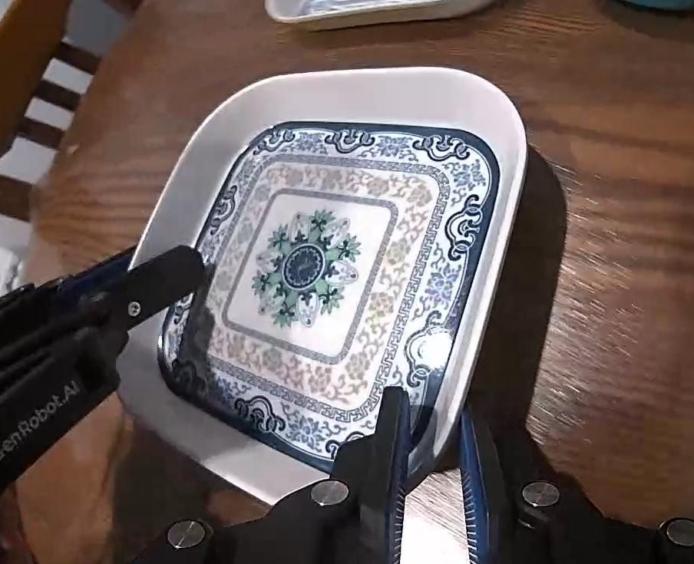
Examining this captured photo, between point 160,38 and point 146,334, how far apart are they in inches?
12.22

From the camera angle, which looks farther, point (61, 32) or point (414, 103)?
point (61, 32)

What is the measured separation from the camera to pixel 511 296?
14.6 centimetres

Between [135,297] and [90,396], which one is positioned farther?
[135,297]

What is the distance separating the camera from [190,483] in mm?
191

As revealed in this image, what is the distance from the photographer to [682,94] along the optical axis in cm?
13.4

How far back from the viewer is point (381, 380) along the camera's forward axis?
0.14 meters

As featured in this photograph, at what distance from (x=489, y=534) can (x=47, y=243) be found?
408mm

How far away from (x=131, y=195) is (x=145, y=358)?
0.14m

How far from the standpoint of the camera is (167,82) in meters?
0.32

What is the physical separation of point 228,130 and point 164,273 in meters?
0.07

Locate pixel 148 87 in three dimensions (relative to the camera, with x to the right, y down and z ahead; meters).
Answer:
(-0.166, -0.154, 0.338)

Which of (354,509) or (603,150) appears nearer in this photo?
(354,509)

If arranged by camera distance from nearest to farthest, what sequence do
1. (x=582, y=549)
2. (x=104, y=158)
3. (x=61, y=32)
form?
(x=582, y=549) → (x=104, y=158) → (x=61, y=32)

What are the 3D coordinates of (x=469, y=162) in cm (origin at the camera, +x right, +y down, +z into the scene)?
(4.0, -4.0, 15.1)

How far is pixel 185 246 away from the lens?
185 millimetres

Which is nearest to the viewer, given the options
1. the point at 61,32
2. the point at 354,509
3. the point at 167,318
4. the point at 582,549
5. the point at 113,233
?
the point at 582,549

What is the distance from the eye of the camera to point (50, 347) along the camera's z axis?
114mm

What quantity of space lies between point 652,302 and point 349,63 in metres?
0.18

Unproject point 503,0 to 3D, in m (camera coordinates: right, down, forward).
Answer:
(0.069, -0.136, 0.189)

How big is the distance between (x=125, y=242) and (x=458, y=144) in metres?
0.21

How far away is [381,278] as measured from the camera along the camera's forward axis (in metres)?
0.15

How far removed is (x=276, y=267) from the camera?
17.7 centimetres
